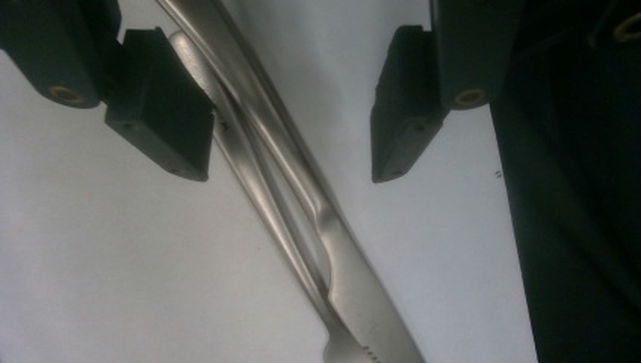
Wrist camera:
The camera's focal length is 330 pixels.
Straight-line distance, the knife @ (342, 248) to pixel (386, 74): 74 millimeters.
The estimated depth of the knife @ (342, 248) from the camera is 132 millimeters.
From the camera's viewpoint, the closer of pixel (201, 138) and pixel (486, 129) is pixel (201, 138).
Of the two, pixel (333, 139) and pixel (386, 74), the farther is pixel (333, 139).
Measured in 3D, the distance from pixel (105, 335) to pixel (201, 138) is 103 millimeters.
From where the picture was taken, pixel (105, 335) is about 134 millimeters away.
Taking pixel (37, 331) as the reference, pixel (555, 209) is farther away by 59 millimeters.
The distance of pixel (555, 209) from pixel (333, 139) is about 152 millimeters.
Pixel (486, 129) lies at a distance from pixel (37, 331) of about 197 millimeters.
